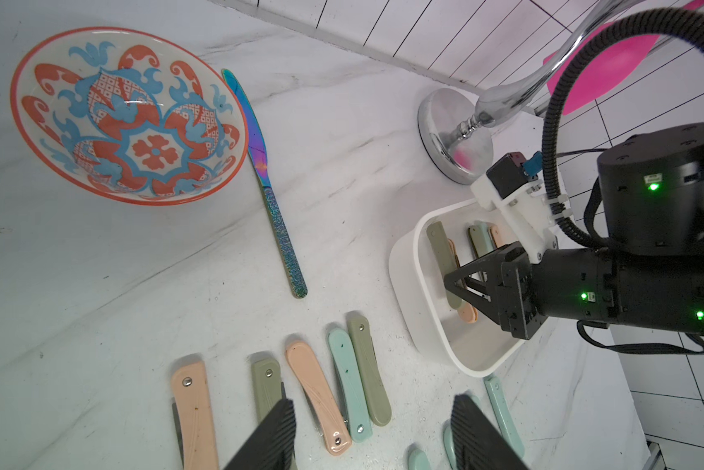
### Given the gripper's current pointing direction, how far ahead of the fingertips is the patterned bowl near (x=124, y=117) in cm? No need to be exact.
17 cm.

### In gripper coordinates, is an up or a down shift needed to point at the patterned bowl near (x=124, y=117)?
Up.

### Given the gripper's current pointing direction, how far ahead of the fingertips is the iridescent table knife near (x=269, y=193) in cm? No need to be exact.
20 cm.

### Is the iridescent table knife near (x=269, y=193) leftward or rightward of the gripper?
Left.

